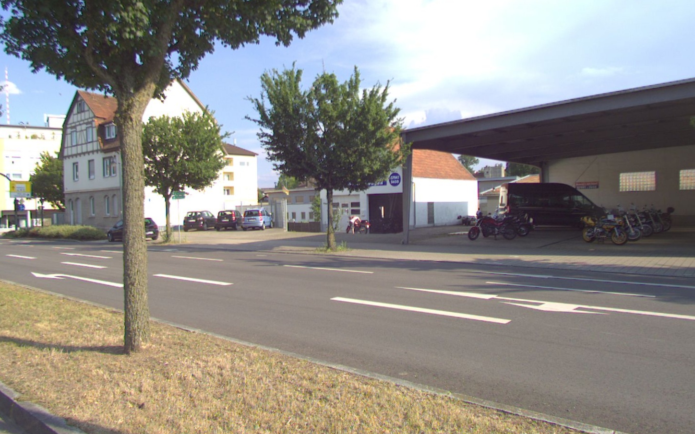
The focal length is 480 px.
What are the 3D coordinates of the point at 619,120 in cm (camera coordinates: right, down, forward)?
(1072, -373, 1975)

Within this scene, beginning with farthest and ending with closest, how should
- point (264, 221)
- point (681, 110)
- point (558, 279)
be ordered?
point (264, 221), point (681, 110), point (558, 279)

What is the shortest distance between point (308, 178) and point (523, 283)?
10.6 meters

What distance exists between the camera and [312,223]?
64052mm

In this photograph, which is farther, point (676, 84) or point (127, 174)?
point (676, 84)

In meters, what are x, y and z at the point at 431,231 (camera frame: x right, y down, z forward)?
(5.13, 0.90, 29.98)

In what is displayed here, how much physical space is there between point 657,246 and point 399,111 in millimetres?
10248

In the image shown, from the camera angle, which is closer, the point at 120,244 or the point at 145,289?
the point at 120,244

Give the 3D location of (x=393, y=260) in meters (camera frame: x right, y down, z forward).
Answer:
(1.48, 1.40, 15.96)

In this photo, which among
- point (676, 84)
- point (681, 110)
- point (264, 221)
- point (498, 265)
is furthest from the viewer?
point (264, 221)

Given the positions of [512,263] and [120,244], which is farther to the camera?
[512,263]

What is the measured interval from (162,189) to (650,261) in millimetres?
22025

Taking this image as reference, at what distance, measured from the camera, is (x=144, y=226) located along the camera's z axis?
4293mm

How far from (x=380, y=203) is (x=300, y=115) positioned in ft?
82.2

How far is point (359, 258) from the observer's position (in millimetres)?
16827

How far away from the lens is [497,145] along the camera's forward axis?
1064 inches

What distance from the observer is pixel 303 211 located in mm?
65099

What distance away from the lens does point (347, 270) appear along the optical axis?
42.8ft

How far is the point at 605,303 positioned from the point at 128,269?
23.9 feet

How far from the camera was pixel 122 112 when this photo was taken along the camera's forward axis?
163 inches

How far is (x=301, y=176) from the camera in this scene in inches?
774

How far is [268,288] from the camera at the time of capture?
9.95 metres

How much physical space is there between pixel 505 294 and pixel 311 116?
38.8 feet
